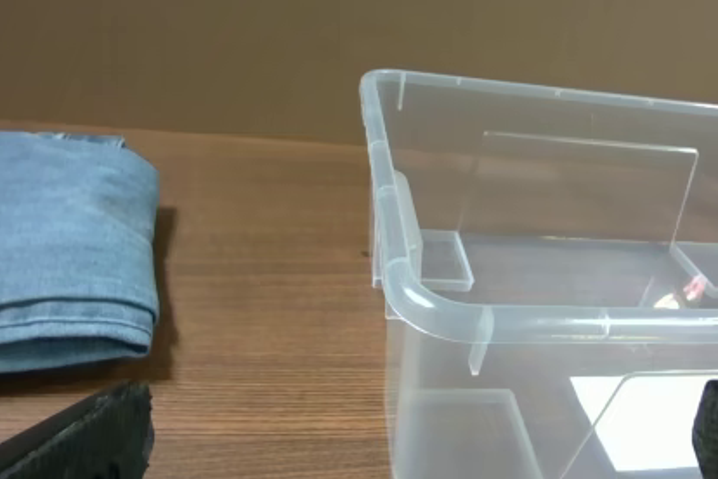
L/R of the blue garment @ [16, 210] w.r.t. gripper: left
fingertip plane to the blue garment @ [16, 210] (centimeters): 23.3
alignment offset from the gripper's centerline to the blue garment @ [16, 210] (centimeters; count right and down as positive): [-25.1, 7.7]
